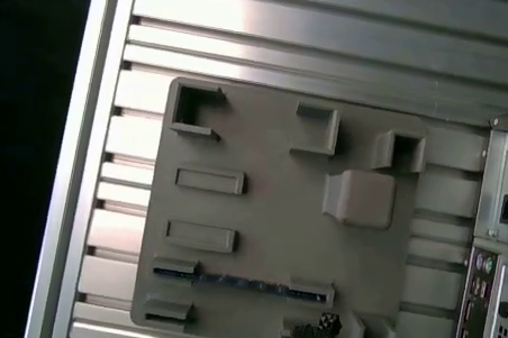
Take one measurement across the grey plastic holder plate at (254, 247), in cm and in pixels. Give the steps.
Physical size: about 21.6 cm
Edges: (150, 200), (406, 240)
Size in the image = sqrt((406 - 150)^2 + (240 - 200)^2) = 259 px
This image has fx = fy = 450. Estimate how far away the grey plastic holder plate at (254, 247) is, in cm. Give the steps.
Depth = focal length * physical size / size in the image = 450 * 21.6 / 259 = 37.5 cm
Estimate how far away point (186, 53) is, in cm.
38.0
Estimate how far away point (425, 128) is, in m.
0.38
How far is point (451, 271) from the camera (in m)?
0.38
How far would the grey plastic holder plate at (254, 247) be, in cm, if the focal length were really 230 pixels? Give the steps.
Depth = focal length * physical size / size in the image = 230 * 21.6 / 259 = 19.2 cm
